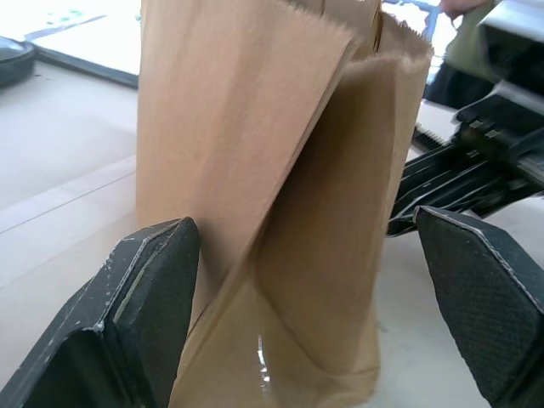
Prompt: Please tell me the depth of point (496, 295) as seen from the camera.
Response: About 6.5 centimeters from the camera.

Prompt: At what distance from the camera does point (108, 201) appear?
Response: Estimated at 22.1 centimeters.

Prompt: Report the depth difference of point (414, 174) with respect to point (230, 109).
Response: I'd say 7.5 centimeters.

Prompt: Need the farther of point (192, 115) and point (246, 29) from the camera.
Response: It's point (192, 115).

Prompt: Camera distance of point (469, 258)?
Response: Close to 7.4 centimeters.

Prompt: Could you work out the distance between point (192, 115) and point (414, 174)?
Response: Just about 11.1 centimeters.

